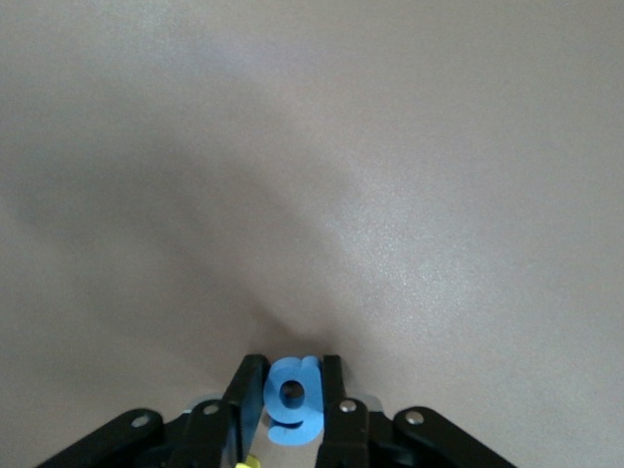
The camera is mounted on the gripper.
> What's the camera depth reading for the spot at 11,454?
6.0 in or so.
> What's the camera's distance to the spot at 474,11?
It's roughly 5.9 in from the lens.
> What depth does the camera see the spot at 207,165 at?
About 5.8 in.
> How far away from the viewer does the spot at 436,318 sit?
Looks like 6.3 in.
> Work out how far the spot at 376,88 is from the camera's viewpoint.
The camera is 5.9 in from the spot at 376,88.
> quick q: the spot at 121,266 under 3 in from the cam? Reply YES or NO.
NO
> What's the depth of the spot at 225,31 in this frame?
Roughly 5.7 in.
